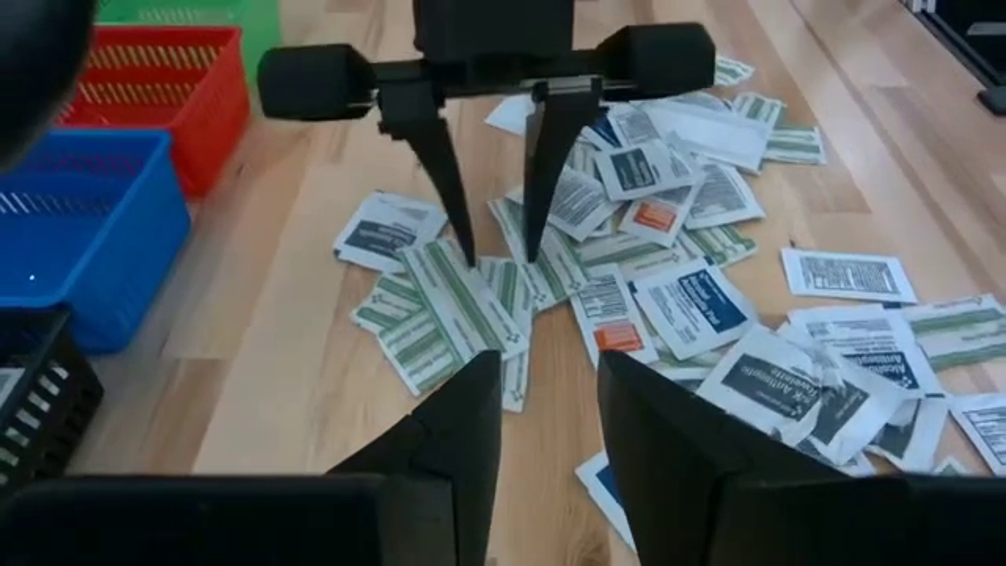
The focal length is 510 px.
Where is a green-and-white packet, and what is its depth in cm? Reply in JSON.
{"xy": [959, 327], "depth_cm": 25.2}
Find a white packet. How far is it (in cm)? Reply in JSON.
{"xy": [700, 313], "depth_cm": 25.9}
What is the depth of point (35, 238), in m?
0.29
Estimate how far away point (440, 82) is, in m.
0.21
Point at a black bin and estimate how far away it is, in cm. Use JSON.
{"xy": [51, 387], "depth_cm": 19.9}
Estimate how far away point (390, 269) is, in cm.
27.9
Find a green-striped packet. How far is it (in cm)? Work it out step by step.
Location: (393, 301)
Endpoints: (355, 321), (412, 285)
Span in the image = √((412 - 355)² + (321 - 285)²) = 67 px
True span ≈ 3.5 cm
Depth = focal length · true span / span in the image = 510 · 3.5 / 67 = 26.6 cm
